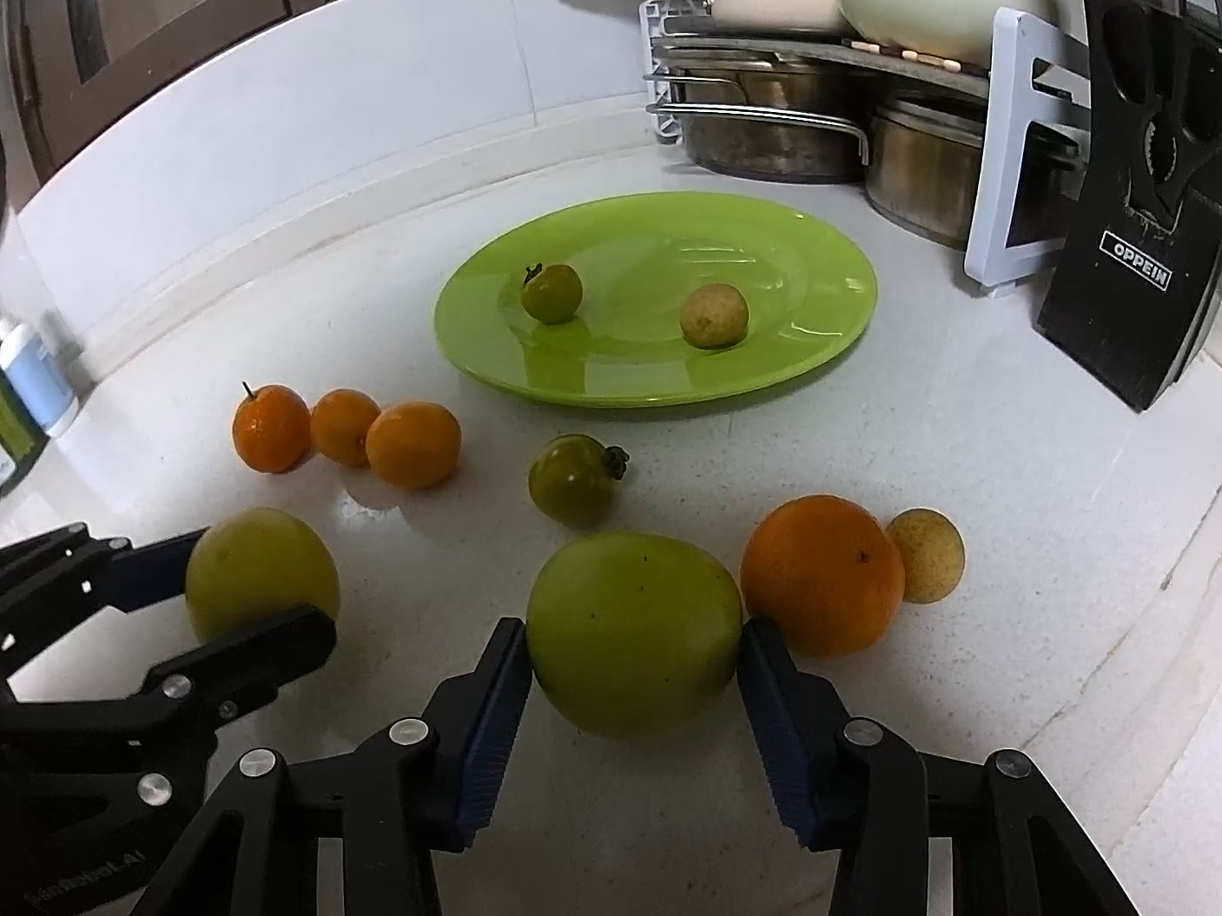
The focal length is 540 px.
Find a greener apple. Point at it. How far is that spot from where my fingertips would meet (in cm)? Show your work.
Where the fingertips would meet: pixel (639, 631), depth ≈ 12.9 cm
Greener apple: pixel (633, 622), depth ≈ 9.7 cm
Forward = object depth - fingertip depth = 9.7 - 12.9 = -3.2 cm
Right of the fingertips ≈ -0.1 cm
Down from the fingertips ≈ -1.1 cm
Total distance = √(forward² + right² + down²) = √((-3.2)² + (-0.1)² + (-1.1)²) = 3.4 cm
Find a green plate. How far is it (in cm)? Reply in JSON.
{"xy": [637, 250], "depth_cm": 29.2}
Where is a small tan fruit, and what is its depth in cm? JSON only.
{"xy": [928, 540], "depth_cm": 12.6}
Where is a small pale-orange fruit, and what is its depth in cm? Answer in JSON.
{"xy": [416, 438], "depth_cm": 17.3}
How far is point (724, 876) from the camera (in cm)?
9.9
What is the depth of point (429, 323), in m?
0.275
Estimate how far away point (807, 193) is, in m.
0.359
